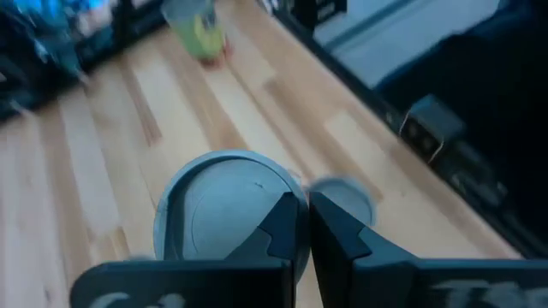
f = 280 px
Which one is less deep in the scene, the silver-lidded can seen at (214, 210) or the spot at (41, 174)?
the silver-lidded can seen at (214, 210)
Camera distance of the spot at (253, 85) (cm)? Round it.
about 38 cm
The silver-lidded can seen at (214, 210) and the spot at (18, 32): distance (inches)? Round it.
about 19 in
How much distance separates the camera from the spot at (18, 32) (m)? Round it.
about 0.40 m
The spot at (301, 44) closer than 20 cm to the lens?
no
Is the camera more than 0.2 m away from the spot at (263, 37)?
yes
